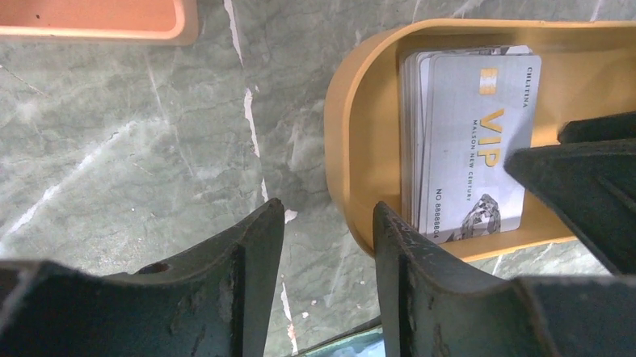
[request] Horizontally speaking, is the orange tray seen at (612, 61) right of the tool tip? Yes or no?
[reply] yes
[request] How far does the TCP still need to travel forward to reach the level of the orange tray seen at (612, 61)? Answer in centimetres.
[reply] 8.9
